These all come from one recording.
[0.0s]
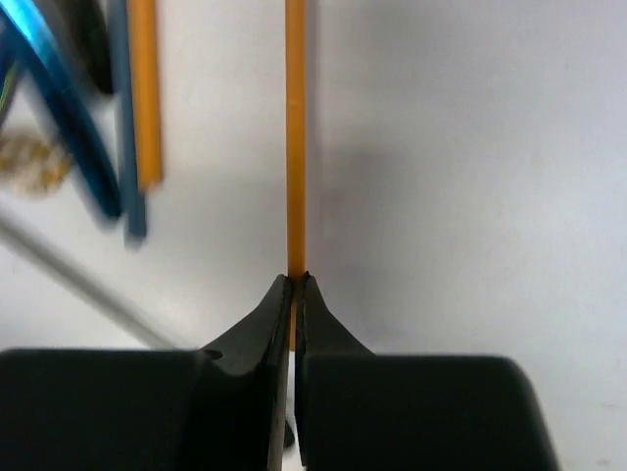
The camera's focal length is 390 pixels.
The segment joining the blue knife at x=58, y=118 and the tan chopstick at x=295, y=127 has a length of 9cm.
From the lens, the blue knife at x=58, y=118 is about 15cm away.
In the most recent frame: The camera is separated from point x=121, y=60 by 13cm.
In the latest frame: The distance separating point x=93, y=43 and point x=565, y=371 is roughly 24cm.
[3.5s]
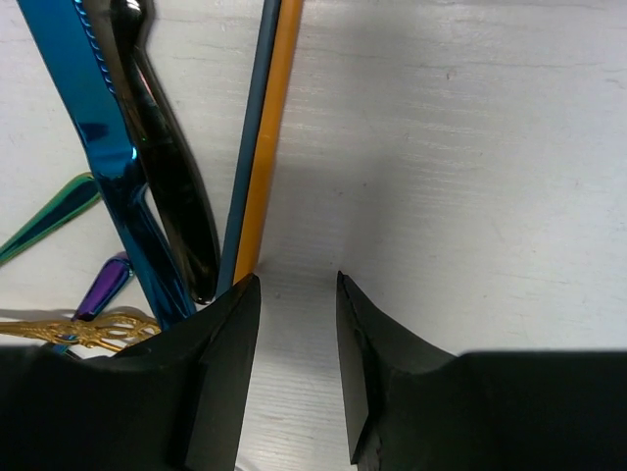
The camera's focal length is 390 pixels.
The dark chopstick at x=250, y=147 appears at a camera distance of 13cm.
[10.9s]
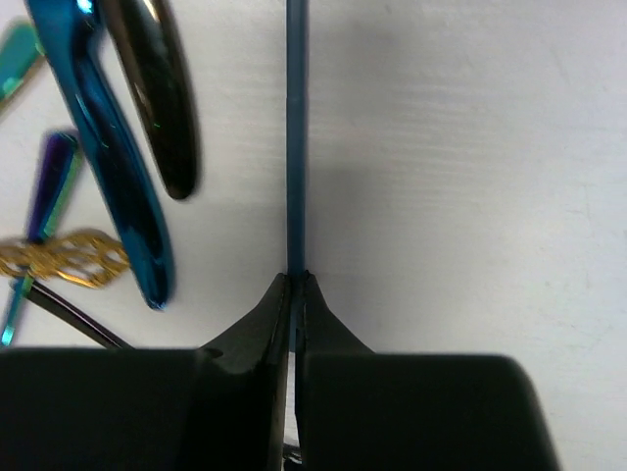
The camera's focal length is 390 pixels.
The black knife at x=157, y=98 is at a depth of 12cm.
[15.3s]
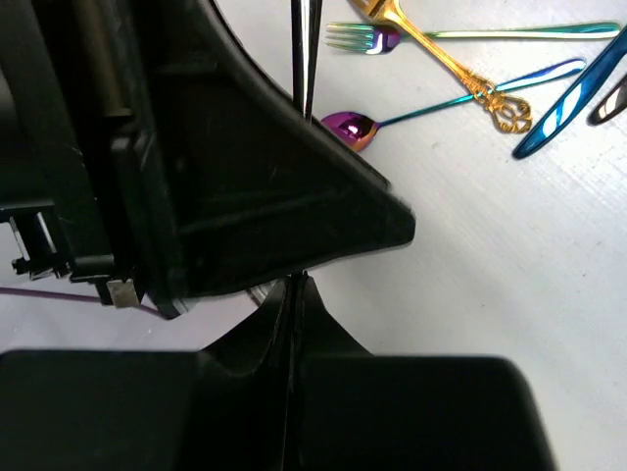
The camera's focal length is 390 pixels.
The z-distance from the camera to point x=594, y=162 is 28cm.
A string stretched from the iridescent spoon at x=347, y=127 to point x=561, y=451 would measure 34cm.
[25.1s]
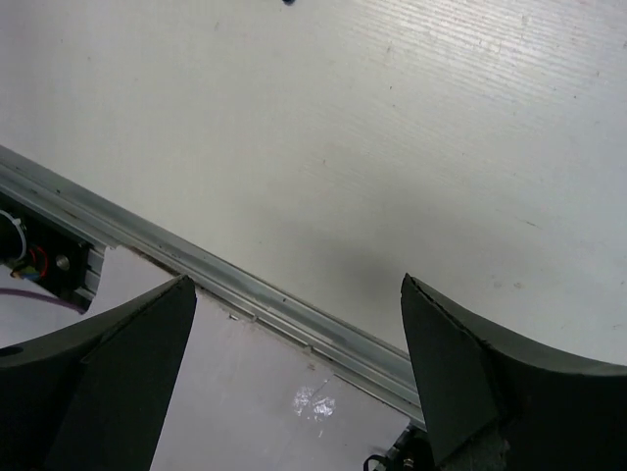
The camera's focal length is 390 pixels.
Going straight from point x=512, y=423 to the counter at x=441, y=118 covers 26cm.
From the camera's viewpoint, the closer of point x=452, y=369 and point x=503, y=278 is point x=452, y=369.
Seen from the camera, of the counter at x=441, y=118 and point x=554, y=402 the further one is the counter at x=441, y=118.
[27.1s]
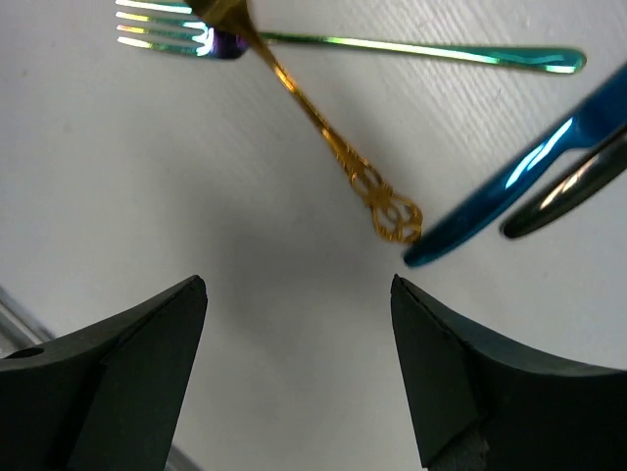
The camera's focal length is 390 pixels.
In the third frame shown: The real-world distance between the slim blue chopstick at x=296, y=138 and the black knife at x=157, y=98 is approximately 4cm.
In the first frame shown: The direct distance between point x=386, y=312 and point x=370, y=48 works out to 11cm.
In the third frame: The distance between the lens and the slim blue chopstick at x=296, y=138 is 12cm.
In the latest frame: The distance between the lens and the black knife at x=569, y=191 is 19cm.
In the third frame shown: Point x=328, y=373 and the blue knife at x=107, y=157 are 12cm apart.
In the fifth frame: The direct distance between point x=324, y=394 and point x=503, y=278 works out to 21cm.
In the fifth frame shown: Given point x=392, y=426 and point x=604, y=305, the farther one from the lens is point x=392, y=426.
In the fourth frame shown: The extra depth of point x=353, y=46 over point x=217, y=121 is 23cm.
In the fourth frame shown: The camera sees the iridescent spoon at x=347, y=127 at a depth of 33cm.
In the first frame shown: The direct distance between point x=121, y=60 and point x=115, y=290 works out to 12cm.
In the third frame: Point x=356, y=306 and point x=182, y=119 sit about 9cm from each other.
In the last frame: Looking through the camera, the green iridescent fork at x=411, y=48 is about 18cm away.
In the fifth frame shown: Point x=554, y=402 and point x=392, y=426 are 37cm apart.
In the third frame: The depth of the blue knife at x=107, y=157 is 13cm.
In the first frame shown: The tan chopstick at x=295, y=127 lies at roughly 13cm from the camera.
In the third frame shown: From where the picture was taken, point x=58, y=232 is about 15cm away.
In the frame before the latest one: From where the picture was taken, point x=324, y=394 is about 40cm away.
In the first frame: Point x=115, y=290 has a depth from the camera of 20cm.
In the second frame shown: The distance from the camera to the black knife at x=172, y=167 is 13cm.
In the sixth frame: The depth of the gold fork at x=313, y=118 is 20cm.
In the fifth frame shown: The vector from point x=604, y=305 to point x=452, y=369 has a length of 28cm.
